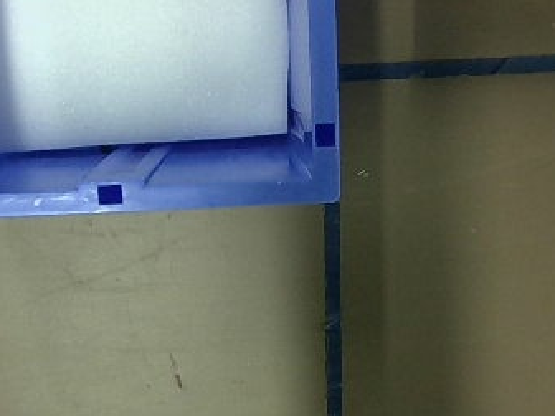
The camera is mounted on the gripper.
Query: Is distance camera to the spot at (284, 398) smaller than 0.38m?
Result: nope
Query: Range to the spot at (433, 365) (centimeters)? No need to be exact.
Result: 50cm
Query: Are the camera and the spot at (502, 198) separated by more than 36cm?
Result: yep
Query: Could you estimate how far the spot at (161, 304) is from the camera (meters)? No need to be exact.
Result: 0.49m
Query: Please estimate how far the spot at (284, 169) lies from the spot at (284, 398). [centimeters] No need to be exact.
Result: 20cm
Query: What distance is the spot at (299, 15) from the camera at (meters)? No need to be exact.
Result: 0.36m
